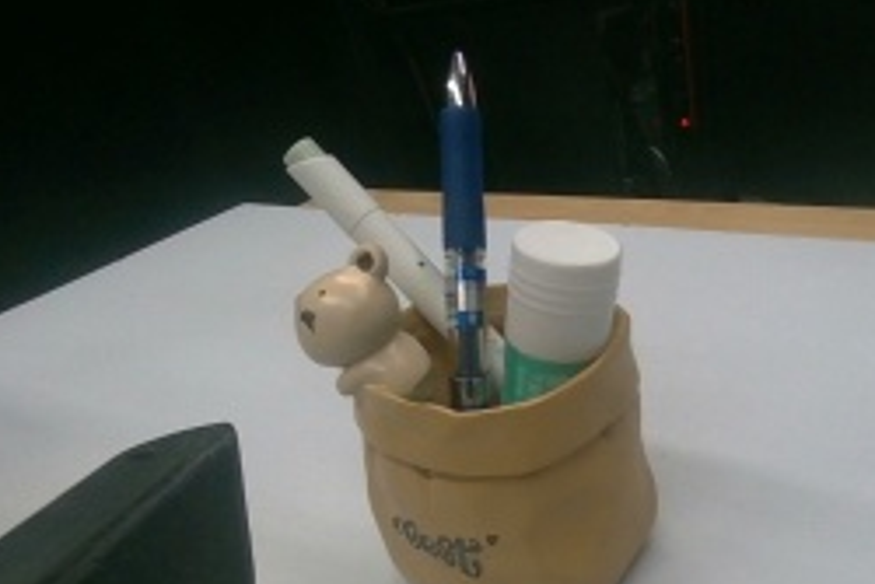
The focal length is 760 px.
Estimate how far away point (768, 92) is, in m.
1.81
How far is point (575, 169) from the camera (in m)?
1.65
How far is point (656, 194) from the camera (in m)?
1.88
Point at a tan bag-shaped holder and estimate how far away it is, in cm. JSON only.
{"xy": [512, 487], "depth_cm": 18.4}
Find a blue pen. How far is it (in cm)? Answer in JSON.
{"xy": [460, 127], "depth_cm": 20.8}
